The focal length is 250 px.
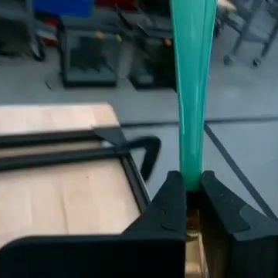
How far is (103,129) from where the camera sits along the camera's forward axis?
532 millimetres

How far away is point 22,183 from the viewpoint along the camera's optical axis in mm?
427

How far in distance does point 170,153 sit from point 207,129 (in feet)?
1.743

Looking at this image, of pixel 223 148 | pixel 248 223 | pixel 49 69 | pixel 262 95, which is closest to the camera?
pixel 248 223

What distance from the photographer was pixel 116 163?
495mm

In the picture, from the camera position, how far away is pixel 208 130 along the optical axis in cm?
212.2

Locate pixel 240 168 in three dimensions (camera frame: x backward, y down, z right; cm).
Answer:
(-182.3, 22.0, 77.4)

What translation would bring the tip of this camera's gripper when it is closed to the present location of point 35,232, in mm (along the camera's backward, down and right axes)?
(-262, 115, -169)

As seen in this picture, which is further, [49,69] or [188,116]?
[49,69]

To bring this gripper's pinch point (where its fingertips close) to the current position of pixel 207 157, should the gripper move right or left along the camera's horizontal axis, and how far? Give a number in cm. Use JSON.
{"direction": "right", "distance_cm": 49.9}

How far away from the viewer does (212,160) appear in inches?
72.39

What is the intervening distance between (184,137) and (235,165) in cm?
188.9

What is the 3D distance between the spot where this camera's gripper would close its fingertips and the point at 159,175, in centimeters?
153.1

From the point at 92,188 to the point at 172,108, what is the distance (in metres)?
1.909

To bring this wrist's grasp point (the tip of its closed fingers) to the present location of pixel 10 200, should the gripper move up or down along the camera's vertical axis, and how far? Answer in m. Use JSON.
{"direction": "down", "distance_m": 0.076}

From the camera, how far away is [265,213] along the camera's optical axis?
1.524m

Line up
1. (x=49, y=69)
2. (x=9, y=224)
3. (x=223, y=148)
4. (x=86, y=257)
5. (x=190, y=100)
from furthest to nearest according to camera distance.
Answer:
(x=49, y=69) → (x=223, y=148) → (x=9, y=224) → (x=190, y=100) → (x=86, y=257)

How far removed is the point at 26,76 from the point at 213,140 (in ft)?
5.458

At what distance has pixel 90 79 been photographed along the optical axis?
7.260ft

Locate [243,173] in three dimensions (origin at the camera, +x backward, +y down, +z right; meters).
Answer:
(-1.784, 0.256, 0.782)

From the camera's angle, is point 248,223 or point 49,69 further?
point 49,69

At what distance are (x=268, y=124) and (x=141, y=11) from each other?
1950 mm

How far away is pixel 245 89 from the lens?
9.568 ft

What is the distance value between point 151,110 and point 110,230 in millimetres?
1831

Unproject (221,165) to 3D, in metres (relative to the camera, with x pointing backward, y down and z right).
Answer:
(-1.809, 0.199, 0.617)

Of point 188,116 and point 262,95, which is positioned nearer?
point 188,116

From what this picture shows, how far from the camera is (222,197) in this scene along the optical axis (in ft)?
0.252
